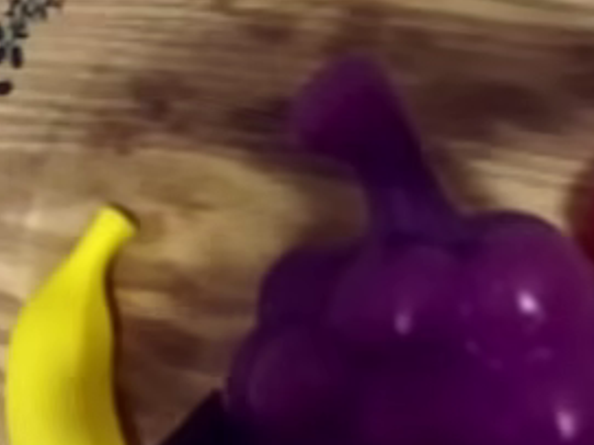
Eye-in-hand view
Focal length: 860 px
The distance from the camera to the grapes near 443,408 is 0.094 m.
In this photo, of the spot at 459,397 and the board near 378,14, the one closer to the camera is the spot at 459,397.
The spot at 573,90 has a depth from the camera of 0.224 m.
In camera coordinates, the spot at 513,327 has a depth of 0.093 m.
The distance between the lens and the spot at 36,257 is 0.254 m.
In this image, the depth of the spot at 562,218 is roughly 0.224 m.
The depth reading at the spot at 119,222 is 0.242 m.
